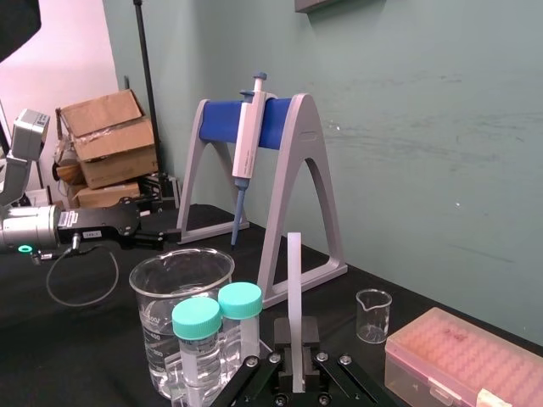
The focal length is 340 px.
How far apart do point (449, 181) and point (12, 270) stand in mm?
821

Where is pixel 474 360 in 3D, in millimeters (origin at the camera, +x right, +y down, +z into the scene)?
(168, 128, 278)

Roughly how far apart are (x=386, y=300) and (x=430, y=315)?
2.03 inches

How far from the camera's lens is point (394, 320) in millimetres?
412

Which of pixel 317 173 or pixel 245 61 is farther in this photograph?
pixel 245 61

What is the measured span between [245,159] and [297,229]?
2.059 ft

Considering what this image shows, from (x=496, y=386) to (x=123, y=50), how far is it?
2431mm

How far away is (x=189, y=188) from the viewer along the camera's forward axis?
0.643 meters

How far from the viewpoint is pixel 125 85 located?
7.241 ft

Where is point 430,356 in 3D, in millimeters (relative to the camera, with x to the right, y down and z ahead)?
(134, 127, 285)

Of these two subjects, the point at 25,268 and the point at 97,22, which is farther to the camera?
the point at 97,22

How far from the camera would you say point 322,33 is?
819 mm

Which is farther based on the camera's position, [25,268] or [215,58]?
[215,58]

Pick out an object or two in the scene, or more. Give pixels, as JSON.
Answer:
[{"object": "rod", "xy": [294, 289]}]

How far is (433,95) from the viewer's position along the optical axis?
64.4cm

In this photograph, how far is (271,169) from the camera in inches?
43.44

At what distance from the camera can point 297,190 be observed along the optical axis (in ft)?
3.358

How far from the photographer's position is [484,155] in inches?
23.41
